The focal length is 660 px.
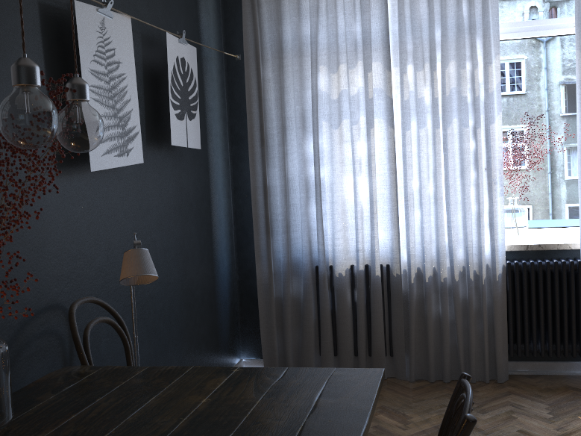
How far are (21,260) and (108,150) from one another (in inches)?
24.7

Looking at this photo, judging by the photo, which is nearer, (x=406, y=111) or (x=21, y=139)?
(x=21, y=139)

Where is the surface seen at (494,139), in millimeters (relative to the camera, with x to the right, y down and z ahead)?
(1231, -474, 3933)

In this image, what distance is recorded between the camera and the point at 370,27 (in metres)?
4.07

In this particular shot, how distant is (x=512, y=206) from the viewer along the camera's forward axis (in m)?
4.13

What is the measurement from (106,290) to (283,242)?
1.60 meters

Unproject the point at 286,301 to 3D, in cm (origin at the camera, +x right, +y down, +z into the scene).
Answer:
(-2, 54, 434)

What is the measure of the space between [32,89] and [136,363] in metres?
1.41

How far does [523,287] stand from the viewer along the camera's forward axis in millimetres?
4011

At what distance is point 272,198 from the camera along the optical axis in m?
4.36

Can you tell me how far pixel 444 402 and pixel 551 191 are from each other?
1562 mm

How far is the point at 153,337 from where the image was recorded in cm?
333

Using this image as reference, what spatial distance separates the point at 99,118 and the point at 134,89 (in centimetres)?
152

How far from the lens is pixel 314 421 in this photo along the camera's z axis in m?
1.68

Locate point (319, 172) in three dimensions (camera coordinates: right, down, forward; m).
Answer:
(0.19, -0.29, 4.22)

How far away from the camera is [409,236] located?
408 cm

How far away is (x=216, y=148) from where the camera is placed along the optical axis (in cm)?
431

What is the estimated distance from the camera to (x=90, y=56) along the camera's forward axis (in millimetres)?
2656

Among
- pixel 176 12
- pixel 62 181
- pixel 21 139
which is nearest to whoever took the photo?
pixel 21 139

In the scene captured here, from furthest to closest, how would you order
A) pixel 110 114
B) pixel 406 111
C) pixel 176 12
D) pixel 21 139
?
pixel 406 111, pixel 176 12, pixel 110 114, pixel 21 139

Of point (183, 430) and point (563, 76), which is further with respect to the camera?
point (563, 76)

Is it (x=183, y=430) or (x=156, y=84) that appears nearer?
(x=183, y=430)

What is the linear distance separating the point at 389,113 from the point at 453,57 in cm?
51
